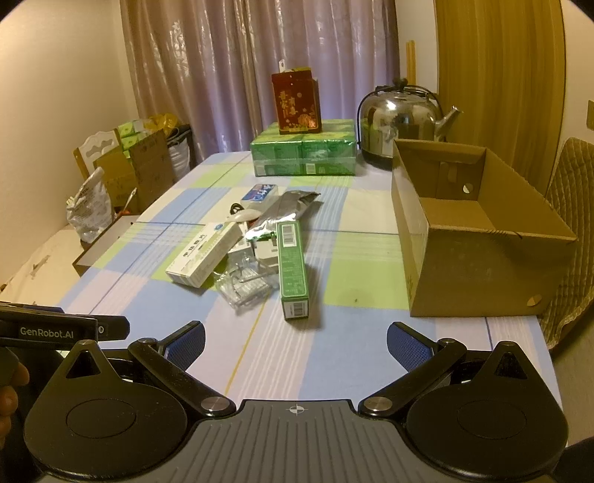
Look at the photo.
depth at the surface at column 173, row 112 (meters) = 1.656
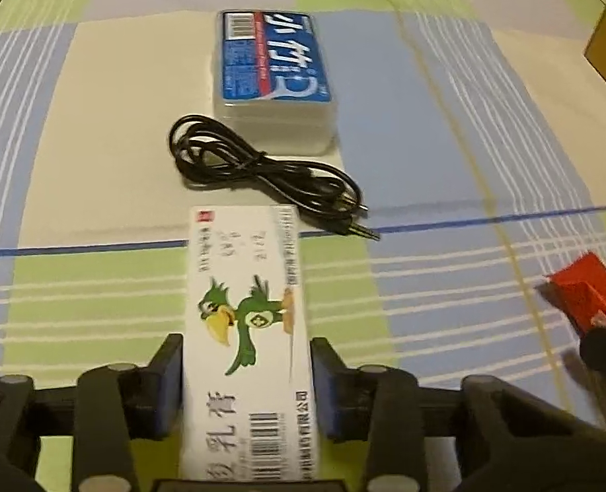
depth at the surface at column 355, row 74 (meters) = 0.272
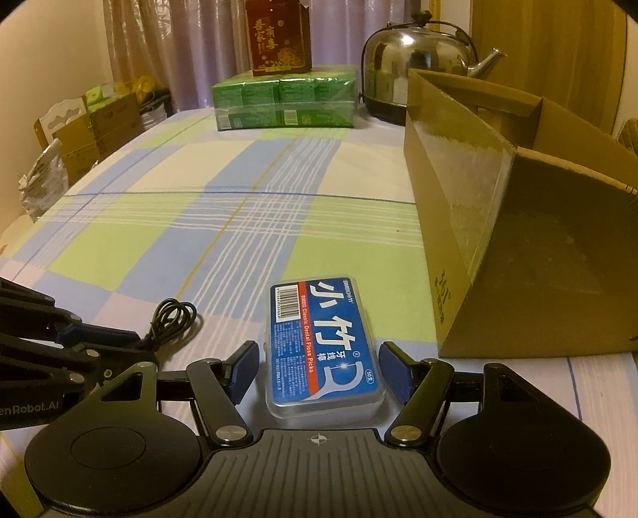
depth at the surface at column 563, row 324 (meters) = 0.132
